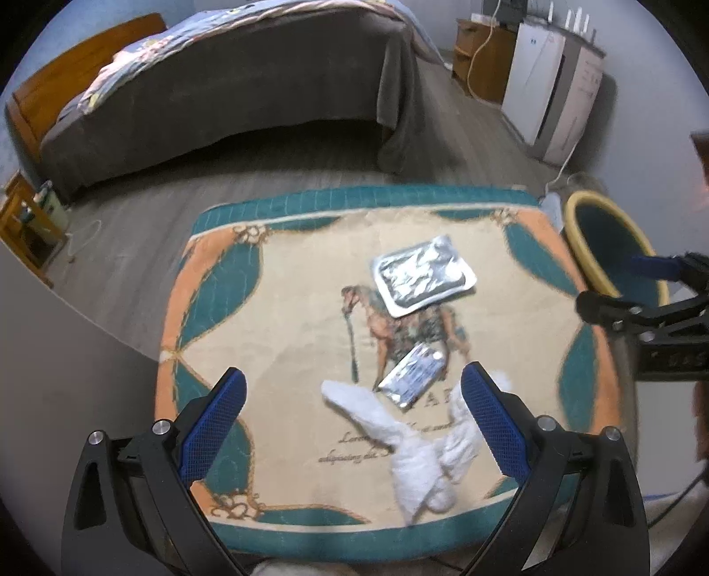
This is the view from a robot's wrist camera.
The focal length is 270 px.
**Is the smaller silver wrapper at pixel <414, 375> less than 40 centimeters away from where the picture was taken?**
Yes.

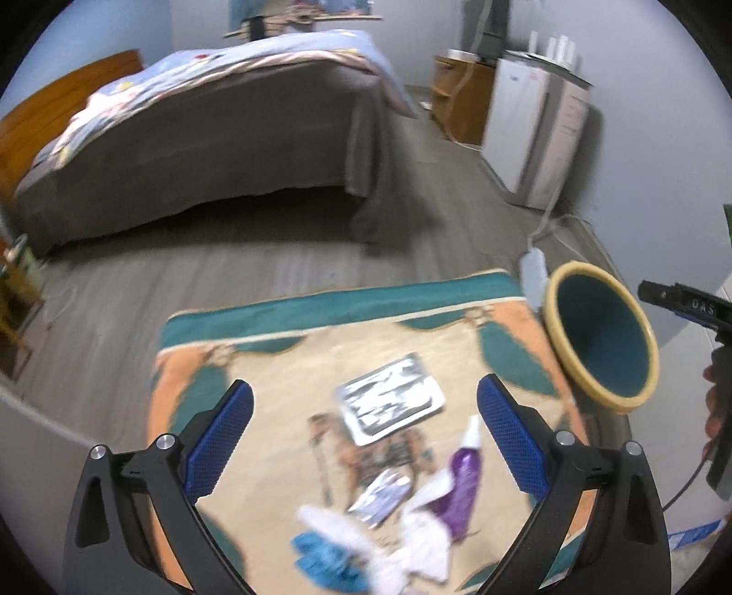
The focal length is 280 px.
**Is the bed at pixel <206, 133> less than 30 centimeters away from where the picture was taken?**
No.

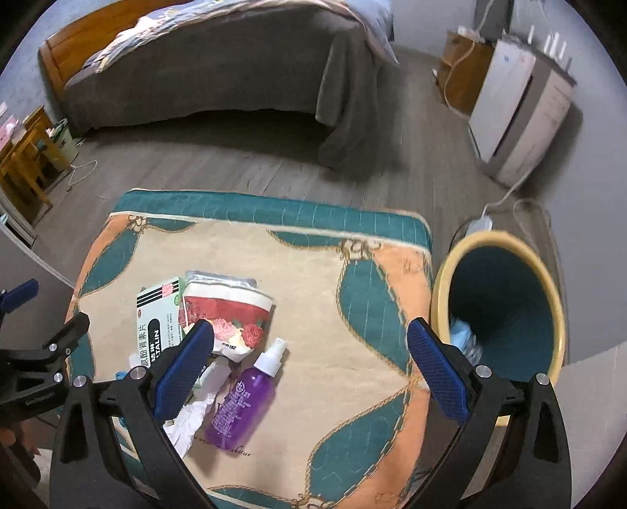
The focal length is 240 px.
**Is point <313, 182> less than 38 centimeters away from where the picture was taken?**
No.

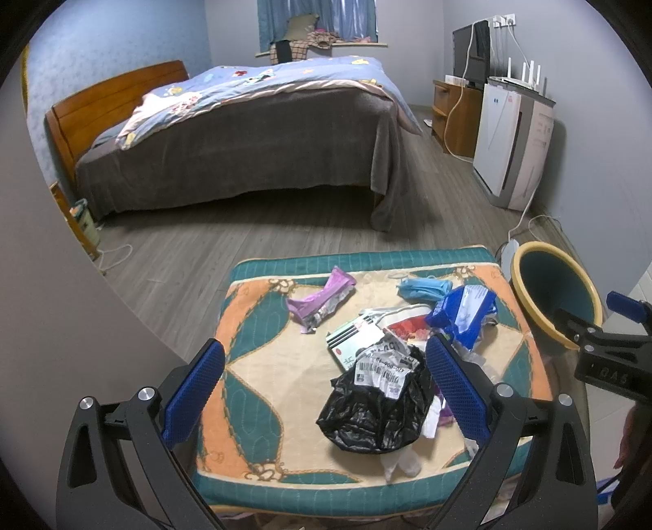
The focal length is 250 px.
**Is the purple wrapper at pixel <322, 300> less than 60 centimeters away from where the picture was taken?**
Yes.

